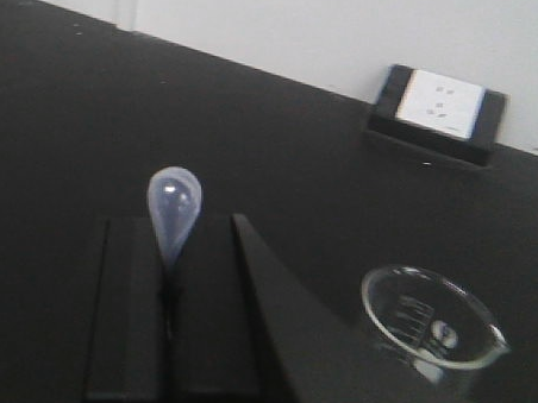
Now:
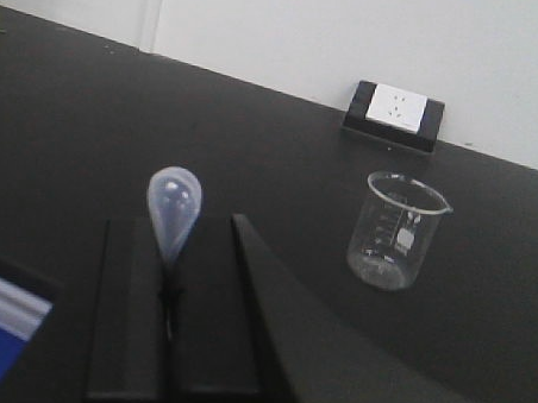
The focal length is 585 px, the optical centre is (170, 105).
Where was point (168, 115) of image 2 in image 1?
[126, 126]
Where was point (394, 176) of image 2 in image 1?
[414, 271]
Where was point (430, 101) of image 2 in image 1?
[488, 93]
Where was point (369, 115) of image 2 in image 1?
[401, 116]
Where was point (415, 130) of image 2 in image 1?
[465, 136]
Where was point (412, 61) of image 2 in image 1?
[463, 39]
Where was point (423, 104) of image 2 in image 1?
[477, 98]
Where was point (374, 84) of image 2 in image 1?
[411, 70]
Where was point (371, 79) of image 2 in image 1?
[408, 62]
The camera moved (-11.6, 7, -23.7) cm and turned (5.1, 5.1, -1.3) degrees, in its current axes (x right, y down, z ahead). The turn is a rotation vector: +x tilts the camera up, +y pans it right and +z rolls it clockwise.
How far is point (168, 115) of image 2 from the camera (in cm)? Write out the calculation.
Same point in image 1: (126, 126)
Lens distortion: small
Corrected for the turn = (126, 126) rotated by (-5.1, -5.1, 1.3) degrees = (72, 177)
Parallax in x = 72 − 168 = -96 px
Pixels from centre = 72 − 170 = -98 px
Depth = (focal length × move right − pixels from centre × move ahead) ÷ parallax = (585 × (-11.6) − (-98) × (-23.7)) ÷ (-96) = (-6786 − 2322.6) ÷ (-96) = -9108.6 ÷ (-96) = 94.9 cm
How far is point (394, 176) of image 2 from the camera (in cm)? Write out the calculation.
Same point in image 1: (414, 271)
Lens distortion: small
Corrected for the turn = (414, 271) rotated by (-5.1, -5.1, 1.3) degrees = (357, 327)
Parallax in y = 327 − 176 = 151 px
Pixels from centre = 327 − 105 = 222 px
Depth = (focal length × move down − pixels from centre × move ahead) ÷ parallax = (585 × 7 − 222 × (-23.7)) ÷ 151 = (4095 − (-5261.4)) ÷ 151 = 9356.4 ÷ 151 = 62.0 cm
